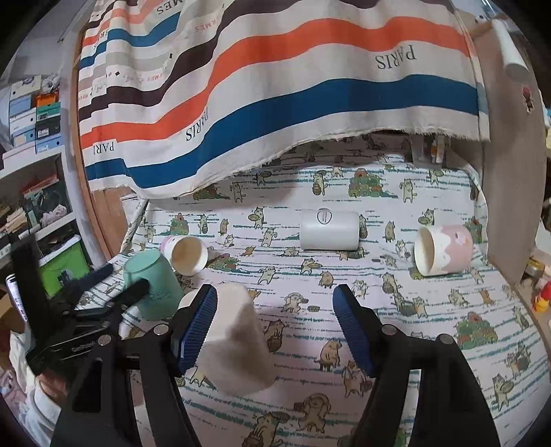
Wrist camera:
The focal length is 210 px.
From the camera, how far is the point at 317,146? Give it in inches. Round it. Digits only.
22
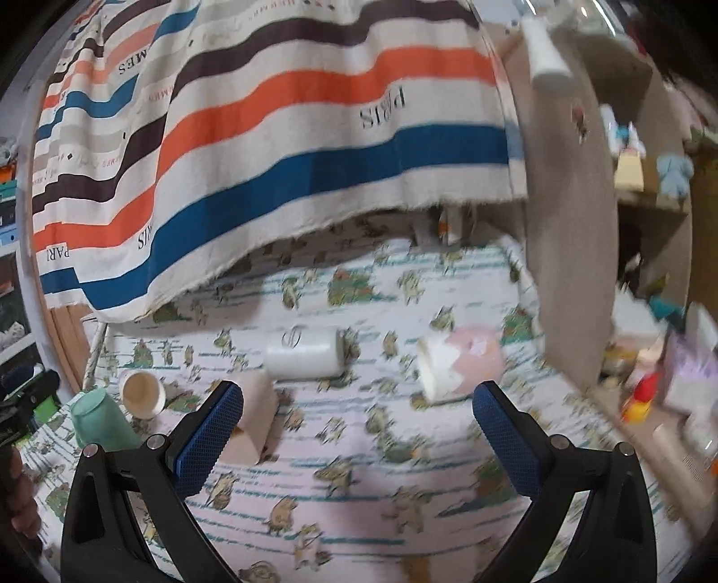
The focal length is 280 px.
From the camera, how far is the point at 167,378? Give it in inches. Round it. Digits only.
17
